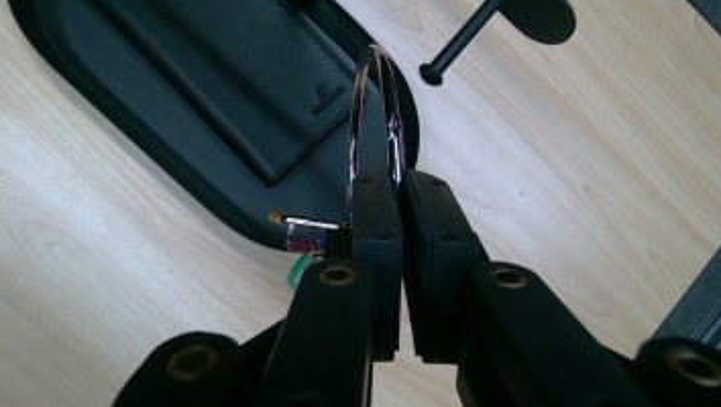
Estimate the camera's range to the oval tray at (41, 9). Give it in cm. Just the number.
28.5

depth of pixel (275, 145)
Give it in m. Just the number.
0.289

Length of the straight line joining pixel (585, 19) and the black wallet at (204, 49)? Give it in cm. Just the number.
28.7

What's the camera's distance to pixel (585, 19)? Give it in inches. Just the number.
13.4

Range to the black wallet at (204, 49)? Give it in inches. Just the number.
11.0

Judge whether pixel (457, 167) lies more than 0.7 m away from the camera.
No

